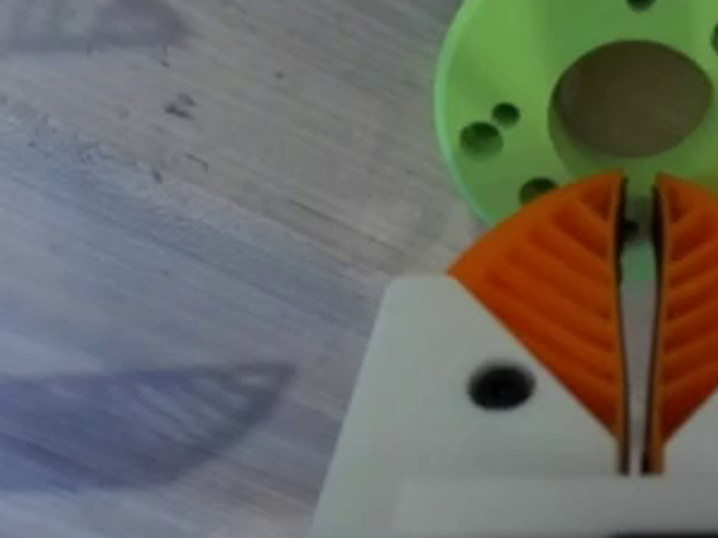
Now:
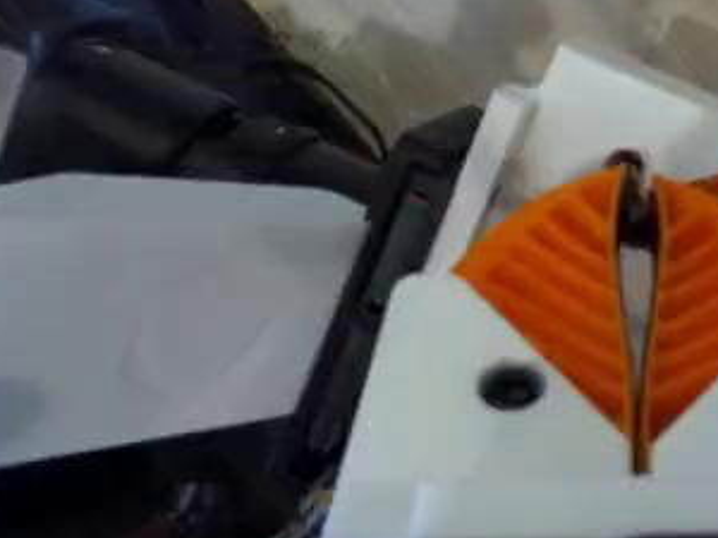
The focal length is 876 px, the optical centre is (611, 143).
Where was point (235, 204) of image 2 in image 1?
out of view
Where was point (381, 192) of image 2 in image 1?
out of view
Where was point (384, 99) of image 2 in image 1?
out of view
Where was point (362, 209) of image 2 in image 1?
out of view
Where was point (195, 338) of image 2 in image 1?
out of view
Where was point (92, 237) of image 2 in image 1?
out of view
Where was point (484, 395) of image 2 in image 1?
on the gripper
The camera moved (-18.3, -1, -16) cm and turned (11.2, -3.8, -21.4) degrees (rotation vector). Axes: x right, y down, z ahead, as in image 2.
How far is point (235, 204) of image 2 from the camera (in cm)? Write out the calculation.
Same point in image 1: out of view, so can't triangulate
Depth ≈ 19.6 cm
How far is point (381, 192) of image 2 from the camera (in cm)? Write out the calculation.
Same point in image 1: out of view, so can't triangulate
Depth ≈ 21.6 cm
